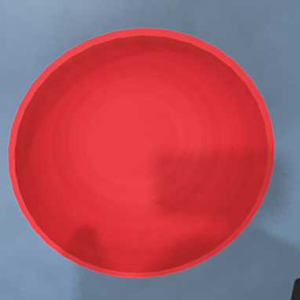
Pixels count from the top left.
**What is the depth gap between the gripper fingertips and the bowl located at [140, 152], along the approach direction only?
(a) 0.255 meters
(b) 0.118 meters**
b

